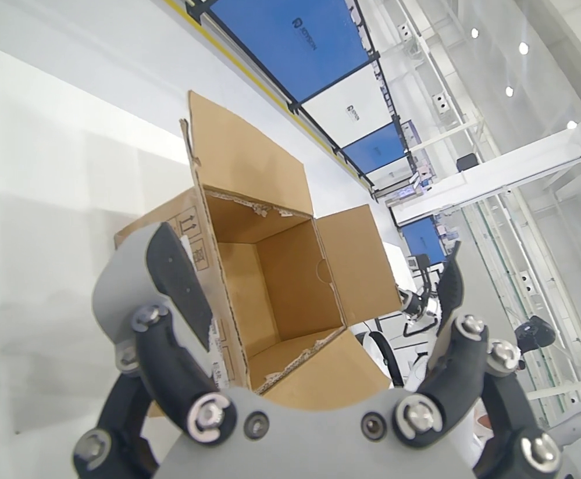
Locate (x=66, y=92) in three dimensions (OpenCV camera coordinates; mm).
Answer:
(-314, -205, 390)

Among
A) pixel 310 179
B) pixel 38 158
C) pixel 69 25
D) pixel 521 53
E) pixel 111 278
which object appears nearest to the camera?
pixel 111 278

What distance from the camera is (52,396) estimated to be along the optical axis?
0.279 m

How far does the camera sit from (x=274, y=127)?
2.743 m

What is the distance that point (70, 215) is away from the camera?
349mm

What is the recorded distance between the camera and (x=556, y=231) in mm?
5273

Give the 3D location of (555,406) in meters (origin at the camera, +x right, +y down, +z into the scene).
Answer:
(5.512, 3.553, 5.064)

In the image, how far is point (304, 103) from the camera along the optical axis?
325.2cm

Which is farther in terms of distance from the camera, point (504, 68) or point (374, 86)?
point (504, 68)

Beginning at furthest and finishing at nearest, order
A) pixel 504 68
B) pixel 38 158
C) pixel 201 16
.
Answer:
pixel 504 68 → pixel 201 16 → pixel 38 158

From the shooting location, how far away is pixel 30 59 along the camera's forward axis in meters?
0.995

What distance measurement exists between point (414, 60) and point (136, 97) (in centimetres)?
611.3

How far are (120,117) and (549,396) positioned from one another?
8198 millimetres

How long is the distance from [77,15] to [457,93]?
698.3cm

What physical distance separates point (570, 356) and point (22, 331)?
8.245 metres

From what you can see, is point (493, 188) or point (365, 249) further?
point (493, 188)

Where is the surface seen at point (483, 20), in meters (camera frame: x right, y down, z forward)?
(3.790, -4.380, 4.792)

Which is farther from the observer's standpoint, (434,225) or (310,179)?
(434,225)

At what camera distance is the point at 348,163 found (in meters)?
4.808

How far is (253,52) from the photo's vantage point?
2.485 metres

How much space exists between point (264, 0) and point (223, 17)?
13.83 inches

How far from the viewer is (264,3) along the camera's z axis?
208.2 cm

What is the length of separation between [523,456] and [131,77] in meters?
1.809
